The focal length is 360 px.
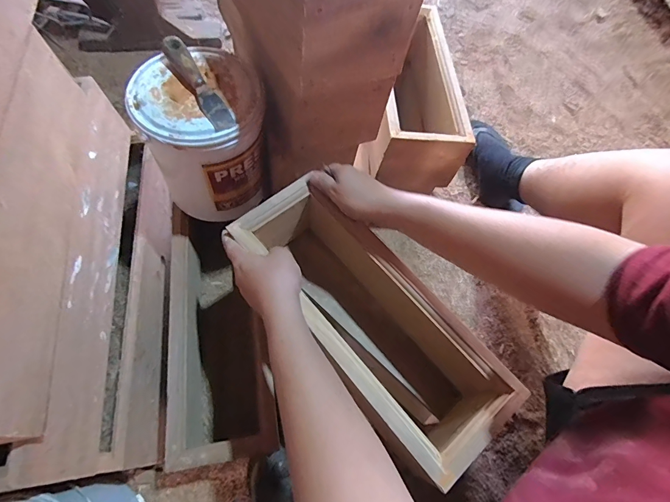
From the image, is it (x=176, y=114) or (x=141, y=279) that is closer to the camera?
(x=176, y=114)

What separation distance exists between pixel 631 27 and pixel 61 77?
155.1 centimetres

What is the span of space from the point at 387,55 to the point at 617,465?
0.465 m

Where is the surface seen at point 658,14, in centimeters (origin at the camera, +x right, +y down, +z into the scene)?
(101.0, -73.9, 112.6)

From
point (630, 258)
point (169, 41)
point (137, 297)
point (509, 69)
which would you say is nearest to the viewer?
point (630, 258)

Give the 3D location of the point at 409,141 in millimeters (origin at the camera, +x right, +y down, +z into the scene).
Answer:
(124, -182, 601)

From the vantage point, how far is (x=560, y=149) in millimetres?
915

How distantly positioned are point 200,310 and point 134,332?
14.7cm

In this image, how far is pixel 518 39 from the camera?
3.626 feet

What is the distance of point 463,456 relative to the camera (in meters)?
0.384

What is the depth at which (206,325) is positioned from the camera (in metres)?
0.681

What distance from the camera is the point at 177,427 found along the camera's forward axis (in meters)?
0.495

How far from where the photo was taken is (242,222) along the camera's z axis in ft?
1.594

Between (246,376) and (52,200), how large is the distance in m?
0.423

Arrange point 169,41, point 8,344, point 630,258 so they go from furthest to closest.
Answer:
1. point 169,41
2. point 8,344
3. point 630,258

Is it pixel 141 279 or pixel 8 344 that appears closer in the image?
pixel 8 344

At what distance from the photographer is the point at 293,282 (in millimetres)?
414

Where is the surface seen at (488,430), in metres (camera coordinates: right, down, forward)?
(0.170, 0.198, 0.398)

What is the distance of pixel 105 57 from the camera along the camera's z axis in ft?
3.085

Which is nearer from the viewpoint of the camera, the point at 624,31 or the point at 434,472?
the point at 434,472

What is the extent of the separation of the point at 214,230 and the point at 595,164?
66.6 cm

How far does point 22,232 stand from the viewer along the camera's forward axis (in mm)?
388

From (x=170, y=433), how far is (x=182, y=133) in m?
0.396
